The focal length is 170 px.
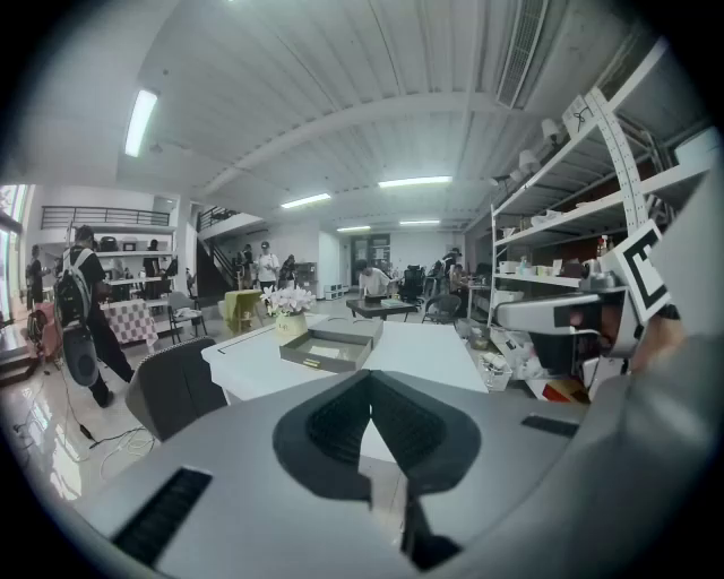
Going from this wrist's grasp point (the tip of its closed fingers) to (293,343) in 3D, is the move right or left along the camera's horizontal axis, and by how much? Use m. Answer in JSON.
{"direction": "left", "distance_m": 0.228}

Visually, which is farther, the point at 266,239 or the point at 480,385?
the point at 266,239

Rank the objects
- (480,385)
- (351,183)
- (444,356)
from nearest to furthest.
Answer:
(480,385) < (444,356) < (351,183)

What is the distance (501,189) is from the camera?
2552 mm

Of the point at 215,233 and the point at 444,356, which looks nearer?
the point at 444,356

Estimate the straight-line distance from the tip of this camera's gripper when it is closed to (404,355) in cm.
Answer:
41.8

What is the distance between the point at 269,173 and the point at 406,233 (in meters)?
3.813

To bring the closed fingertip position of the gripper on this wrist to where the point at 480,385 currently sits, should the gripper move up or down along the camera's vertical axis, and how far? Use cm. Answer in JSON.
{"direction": "down", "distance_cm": 16.1}

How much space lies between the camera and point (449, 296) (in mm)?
2422

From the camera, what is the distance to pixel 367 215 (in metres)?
5.148

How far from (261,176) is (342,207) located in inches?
91.33

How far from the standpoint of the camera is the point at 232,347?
1.575ft

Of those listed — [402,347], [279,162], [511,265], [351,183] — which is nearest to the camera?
[402,347]

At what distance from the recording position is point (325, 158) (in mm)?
2363

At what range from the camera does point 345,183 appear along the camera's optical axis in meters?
3.251

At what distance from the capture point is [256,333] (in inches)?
24.66

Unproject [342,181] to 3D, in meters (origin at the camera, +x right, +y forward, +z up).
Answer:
(-0.450, 3.160, 2.218)

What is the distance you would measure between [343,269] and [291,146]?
158.84 inches

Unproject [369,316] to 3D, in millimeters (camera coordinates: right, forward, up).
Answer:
(51, 1653, -265)

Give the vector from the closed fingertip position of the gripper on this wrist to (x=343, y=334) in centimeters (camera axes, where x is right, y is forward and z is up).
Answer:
(-7.5, 43.2, -9.3)

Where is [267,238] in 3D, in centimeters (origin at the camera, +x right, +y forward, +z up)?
(-329.2, 525.1, 174.6)

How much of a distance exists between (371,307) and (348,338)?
1.289 metres

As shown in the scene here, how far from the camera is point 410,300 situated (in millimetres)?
4583

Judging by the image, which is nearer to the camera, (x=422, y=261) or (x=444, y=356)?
(x=444, y=356)

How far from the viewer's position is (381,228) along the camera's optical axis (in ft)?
16.563

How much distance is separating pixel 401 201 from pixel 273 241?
13.857 ft

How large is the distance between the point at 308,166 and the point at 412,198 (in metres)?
2.519
